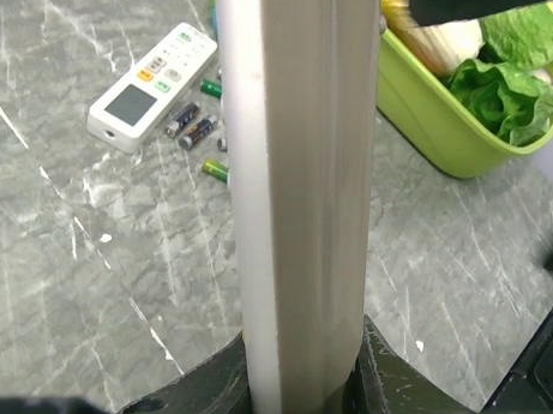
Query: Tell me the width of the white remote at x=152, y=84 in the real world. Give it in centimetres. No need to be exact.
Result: 4 cm
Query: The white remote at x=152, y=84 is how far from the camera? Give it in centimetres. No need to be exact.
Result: 35 cm
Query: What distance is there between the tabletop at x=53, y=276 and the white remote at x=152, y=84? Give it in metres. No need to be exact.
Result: 0.17 m
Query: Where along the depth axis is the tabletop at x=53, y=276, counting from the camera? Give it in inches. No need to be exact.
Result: 10 in
